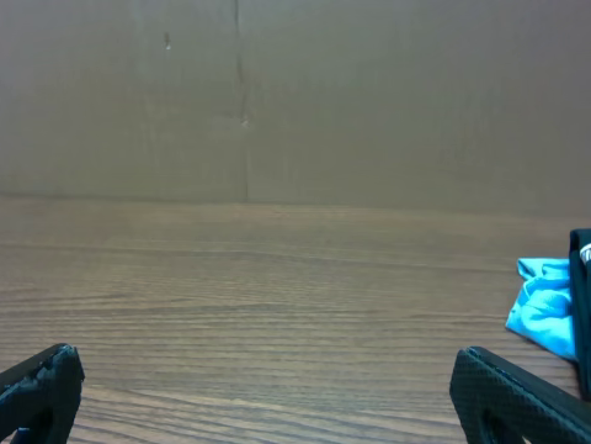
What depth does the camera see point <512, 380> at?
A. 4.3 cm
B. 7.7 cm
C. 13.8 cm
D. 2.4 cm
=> B. 7.7 cm
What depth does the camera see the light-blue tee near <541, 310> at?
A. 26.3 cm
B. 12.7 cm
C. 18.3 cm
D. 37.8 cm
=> D. 37.8 cm
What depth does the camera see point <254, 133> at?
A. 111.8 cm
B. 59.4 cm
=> B. 59.4 cm
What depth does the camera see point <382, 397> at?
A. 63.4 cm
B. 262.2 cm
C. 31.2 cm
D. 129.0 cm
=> C. 31.2 cm
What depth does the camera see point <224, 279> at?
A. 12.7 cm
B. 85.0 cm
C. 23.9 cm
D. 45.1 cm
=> D. 45.1 cm
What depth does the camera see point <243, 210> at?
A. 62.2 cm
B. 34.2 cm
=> A. 62.2 cm
